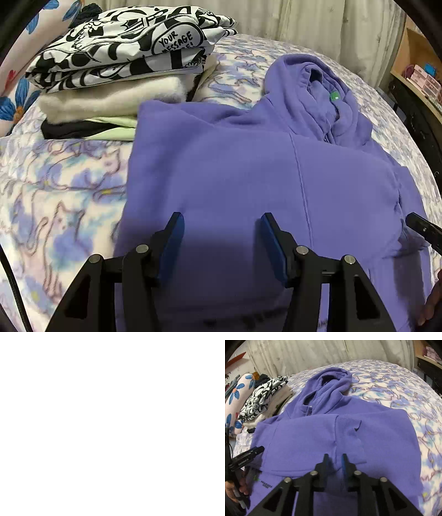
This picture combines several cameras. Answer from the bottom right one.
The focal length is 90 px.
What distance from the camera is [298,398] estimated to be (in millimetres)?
311

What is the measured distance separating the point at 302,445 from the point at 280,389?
35.7 cm

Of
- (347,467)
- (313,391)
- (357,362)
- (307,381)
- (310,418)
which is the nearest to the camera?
(347,467)

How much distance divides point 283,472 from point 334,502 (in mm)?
114

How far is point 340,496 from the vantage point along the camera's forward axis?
10.1 centimetres

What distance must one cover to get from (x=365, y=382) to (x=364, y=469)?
35.7 centimetres

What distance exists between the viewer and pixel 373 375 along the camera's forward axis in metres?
0.37

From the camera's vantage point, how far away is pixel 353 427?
168 millimetres

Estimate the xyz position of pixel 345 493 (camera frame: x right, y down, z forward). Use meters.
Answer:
(0.017, 0.098, 0.101)

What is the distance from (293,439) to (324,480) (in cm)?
14.1

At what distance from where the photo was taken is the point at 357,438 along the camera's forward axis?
0.15 metres

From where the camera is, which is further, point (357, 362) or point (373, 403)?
point (357, 362)

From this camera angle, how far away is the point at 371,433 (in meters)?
0.16

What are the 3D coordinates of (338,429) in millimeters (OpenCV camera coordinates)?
(9, 2, 163)

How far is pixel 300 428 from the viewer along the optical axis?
0.20 m

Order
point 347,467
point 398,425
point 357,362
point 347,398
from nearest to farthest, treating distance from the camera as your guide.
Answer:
point 347,467 → point 398,425 → point 347,398 → point 357,362

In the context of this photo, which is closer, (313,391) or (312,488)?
(312,488)

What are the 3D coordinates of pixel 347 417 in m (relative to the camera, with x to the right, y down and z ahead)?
(0.030, -0.023, 0.180)

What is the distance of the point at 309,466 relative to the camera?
136mm

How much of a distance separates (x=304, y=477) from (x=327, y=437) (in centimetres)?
9.7

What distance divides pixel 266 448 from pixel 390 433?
0.32 metres

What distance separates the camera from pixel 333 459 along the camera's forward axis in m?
0.14

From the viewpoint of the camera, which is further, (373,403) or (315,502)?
(373,403)
